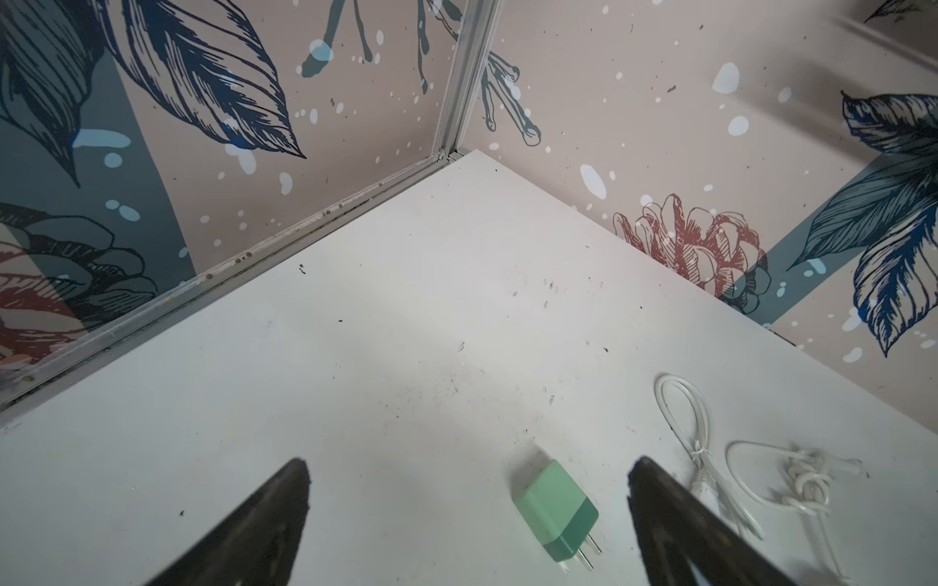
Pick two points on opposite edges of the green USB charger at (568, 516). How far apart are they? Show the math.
Physical size ≈ 4.5 cm
Edge pixels: (538, 541), (589, 501)
Size in the image = √((589 − 538)² + (541 − 501)²) = 65 px
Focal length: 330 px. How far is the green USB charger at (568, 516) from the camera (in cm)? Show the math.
Depth = focal length × physical size / size in the image = 330 × 4.5 / 65 = 22.8 cm
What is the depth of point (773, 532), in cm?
30.1
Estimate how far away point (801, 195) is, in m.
0.461
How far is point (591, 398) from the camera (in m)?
0.335
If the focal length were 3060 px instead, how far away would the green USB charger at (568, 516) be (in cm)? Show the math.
Depth = focal length × physical size / size in the image = 3060 × 4.5 / 65 = 211.8 cm
